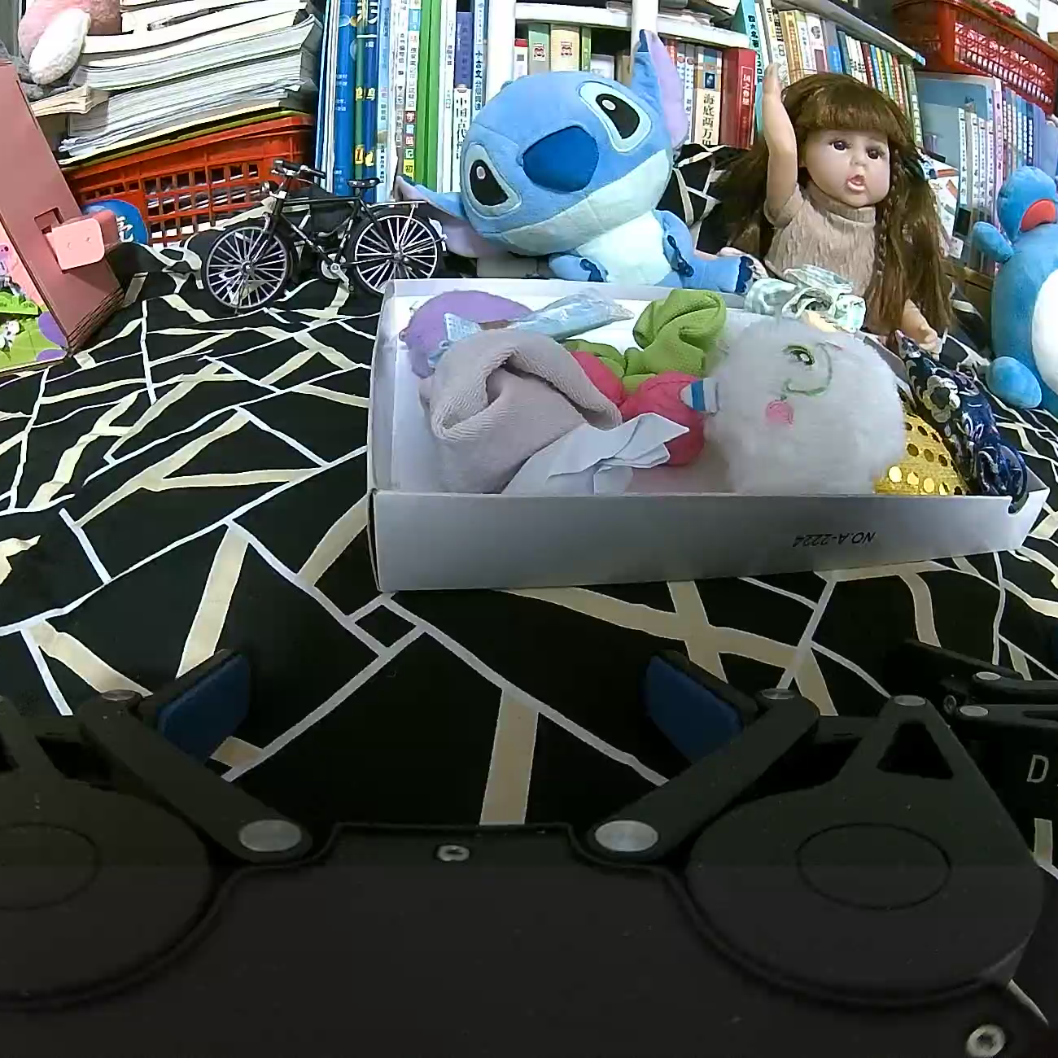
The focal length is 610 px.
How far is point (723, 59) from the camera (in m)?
0.38
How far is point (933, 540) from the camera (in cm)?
18.3
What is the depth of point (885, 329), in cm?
36.1
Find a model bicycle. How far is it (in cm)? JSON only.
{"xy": [376, 244], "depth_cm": 42.1}
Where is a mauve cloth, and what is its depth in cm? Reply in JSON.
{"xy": [503, 395], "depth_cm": 17.6}
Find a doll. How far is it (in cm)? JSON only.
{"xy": [832, 185], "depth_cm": 32.6}
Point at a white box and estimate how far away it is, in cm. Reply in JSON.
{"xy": [675, 526], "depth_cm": 17.1}
